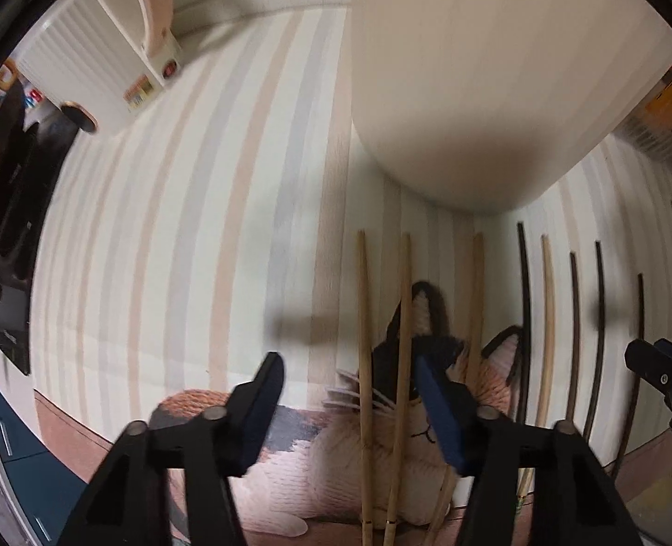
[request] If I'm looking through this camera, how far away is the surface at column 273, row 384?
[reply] 0.099m.
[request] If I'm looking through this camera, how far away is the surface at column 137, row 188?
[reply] 0.195m.
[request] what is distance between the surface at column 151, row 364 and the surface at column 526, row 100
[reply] 0.255m.
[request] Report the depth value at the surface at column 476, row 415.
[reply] 0.069m.
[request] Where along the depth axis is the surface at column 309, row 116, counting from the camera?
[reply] 0.190m.
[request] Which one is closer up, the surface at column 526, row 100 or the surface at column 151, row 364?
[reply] The surface at column 526, row 100.
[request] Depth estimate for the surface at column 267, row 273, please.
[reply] 0.169m.
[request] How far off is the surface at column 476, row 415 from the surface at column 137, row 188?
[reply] 0.276m.
